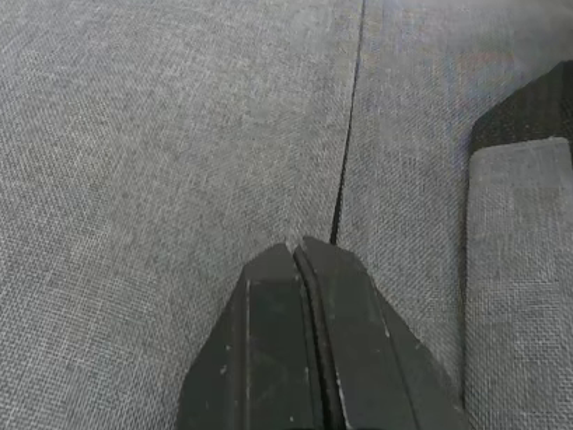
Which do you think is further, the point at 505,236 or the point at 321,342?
the point at 505,236

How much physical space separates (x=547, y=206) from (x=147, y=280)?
7.3 centimetres

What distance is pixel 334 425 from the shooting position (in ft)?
0.192

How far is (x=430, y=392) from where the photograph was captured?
64 millimetres

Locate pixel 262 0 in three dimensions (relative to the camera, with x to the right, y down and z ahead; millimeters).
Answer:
(-7, -61, 156)

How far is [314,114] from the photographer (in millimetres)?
127

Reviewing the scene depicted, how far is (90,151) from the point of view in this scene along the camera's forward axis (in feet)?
0.361

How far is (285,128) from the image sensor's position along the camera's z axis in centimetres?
12.4

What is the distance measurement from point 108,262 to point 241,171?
0.034 meters

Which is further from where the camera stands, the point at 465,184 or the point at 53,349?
the point at 465,184

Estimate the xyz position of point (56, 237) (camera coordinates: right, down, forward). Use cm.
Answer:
(-4.0, 0.4, 9.4)

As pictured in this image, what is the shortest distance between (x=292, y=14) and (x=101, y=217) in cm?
8.5

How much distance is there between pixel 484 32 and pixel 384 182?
68mm

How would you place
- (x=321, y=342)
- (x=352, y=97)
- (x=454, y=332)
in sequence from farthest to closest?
1. (x=352, y=97)
2. (x=454, y=332)
3. (x=321, y=342)

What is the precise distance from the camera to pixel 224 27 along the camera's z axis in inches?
5.65

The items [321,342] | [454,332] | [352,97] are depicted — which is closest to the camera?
[321,342]

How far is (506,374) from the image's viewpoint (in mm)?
85

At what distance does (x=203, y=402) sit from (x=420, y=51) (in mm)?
115

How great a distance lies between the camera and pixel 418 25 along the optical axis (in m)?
0.154

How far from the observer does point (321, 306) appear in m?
0.072

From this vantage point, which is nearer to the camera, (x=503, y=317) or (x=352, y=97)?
(x=503, y=317)

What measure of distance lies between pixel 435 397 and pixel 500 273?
0.040m

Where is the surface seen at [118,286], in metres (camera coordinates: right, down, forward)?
(-0.028, 0.012, 0.091)
